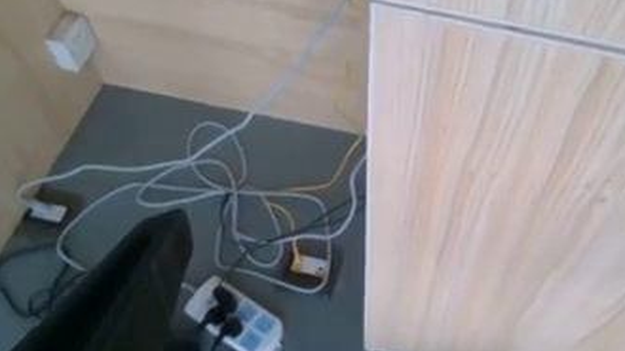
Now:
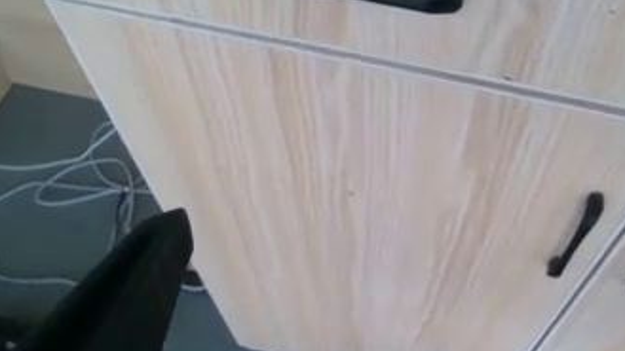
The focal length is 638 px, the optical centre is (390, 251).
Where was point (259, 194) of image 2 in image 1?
[492, 199]
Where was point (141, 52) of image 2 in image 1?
[450, 59]
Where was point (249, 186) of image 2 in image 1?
[485, 192]
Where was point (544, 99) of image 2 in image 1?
out of view
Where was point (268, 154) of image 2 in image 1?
[531, 161]
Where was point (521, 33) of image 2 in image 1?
out of view
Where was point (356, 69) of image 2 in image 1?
out of view
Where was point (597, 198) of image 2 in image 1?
out of view
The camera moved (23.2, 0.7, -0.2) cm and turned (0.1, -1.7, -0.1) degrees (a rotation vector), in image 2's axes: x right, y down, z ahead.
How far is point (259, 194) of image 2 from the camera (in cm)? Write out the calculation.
In image 1: (492, 199)
Lens distortion: small
Corrected for the turn = (492, 199) rotated by (-0.1, 1.7, 0.1) degrees = (512, 200)
Shift in x = 512 - 259 = 253 px
Pixels from centre = 512 - 390 = 122 px
Depth = (focal length · move right - pixels from centre · move ahead) / shift = (638 · 23.2 - 122 · (-0.2)) / 253 = (14801.6 - (-24.4)) / 253 = 14826 / 253 = 58.6 cm
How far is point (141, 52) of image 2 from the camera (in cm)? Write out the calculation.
In image 1: (450, 59)
Lens distortion: small
Corrected for the turn = (450, 59) rotated by (-0.1, 1.7, 0.1) degrees = (469, 60)
Shift in x = 469 - 141 = 328 px
Pixels from centre = 469 - 390 = 79 px
Depth = (focal length · move right - pixels from centre · move ahead) / shift = (638 · 23.2 - 79 · (-0.2)) / 328 = (14801.6 - (-15.8)) / 328 = 14817.4 / 328 = 45.2 cm
